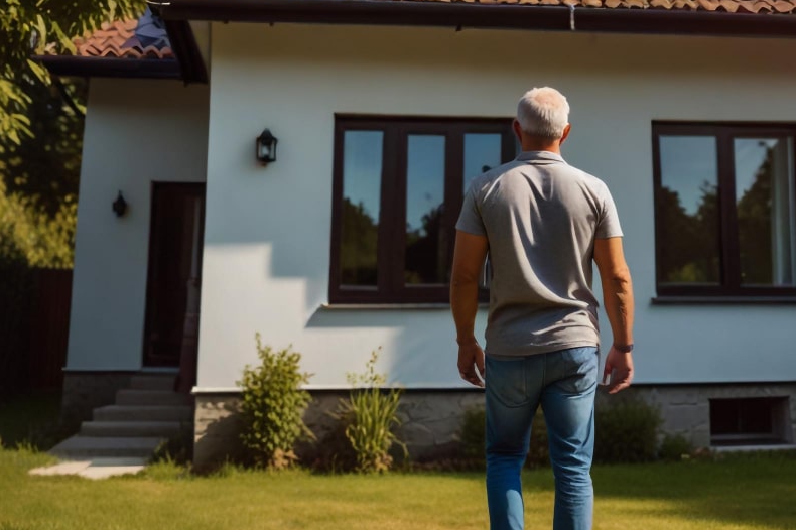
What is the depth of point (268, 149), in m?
7.410
